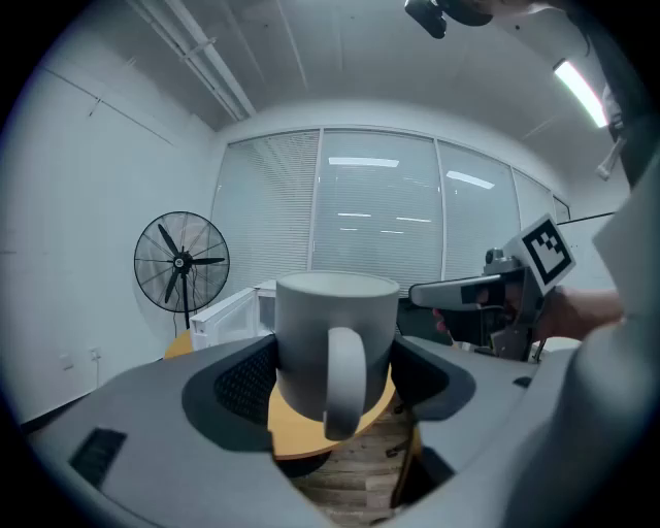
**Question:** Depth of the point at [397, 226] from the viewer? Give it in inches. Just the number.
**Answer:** 45.4

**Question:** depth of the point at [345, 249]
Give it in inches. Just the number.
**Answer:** 46.8

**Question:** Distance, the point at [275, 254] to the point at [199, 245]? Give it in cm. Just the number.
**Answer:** 62.9

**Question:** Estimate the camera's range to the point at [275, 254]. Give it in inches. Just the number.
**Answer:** 48.8

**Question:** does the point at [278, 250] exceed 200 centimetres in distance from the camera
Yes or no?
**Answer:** no

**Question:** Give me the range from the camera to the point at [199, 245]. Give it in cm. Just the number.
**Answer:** 100.9

